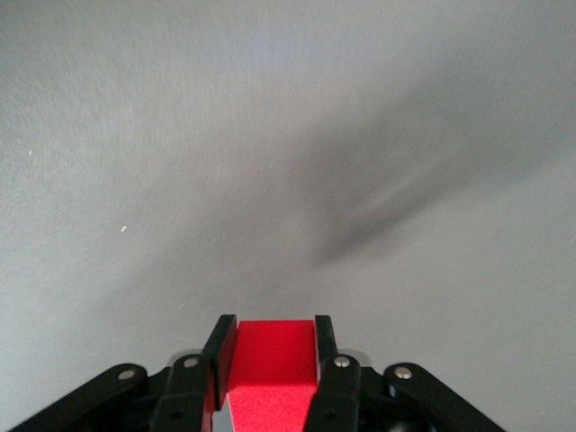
Relative to the camera, is the surface at column 455, row 409 nearer than the surface at column 413, row 343?
Answer: Yep.
Is the surface at column 57, row 329 nearer the camera than the surface at column 462, row 216 is?
Answer: Nope.
What's the distance from my viewpoint to the surface at column 106, row 289, in m?
Answer: About 0.231 metres.
Find the distance between the surface at column 202, row 393 and the camera. I need it in m.
Answer: About 0.097 metres.
How far away does the surface at column 379, row 223 sit from the point where this was shot, in m?
Answer: About 0.212 metres.
